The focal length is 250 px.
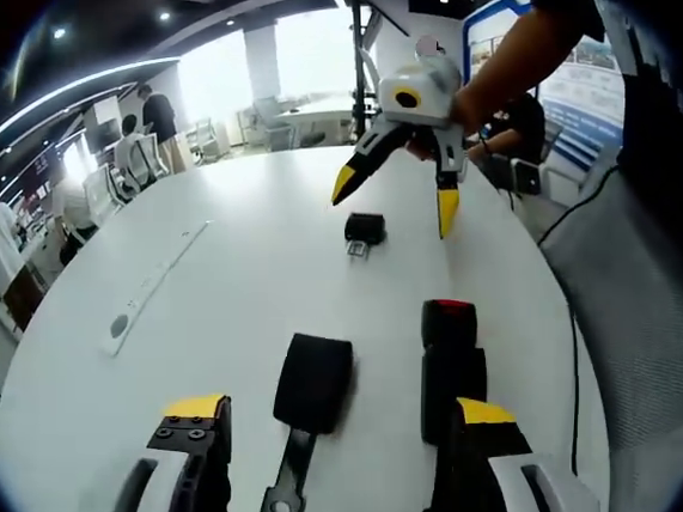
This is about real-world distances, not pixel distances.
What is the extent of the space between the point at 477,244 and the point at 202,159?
14.303 feet

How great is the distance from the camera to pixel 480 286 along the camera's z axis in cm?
26.1

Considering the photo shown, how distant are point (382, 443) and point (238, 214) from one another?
16.37 inches

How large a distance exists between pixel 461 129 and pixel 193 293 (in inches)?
14.93

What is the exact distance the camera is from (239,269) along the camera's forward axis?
31.1cm

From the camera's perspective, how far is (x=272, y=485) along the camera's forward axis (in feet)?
0.401

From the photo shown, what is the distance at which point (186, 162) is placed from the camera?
2860 mm

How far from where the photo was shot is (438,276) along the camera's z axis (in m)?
0.278

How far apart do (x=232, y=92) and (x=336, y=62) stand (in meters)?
1.957

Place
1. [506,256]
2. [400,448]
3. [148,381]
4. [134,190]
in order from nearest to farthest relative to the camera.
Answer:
[400,448] < [148,381] < [506,256] < [134,190]

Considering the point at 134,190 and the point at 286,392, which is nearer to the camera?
the point at 286,392

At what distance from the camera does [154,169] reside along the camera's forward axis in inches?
83.98

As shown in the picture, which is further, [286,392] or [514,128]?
[514,128]

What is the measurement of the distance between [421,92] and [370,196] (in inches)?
9.43

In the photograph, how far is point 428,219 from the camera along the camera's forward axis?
372 millimetres

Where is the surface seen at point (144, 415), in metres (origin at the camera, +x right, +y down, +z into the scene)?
(-0.196, 0.151, 0.154)

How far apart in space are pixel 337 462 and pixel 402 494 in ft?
0.180

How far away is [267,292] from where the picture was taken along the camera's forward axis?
0.907 feet

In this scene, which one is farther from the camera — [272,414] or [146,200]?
[146,200]

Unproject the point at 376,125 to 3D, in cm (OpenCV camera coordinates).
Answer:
(4.3, -16.3, 28.3)

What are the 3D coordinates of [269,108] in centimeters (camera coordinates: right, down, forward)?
(-70.7, -150.8, 217.7)

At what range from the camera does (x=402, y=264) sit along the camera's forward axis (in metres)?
0.297

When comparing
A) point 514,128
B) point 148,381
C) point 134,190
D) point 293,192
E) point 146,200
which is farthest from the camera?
point 134,190
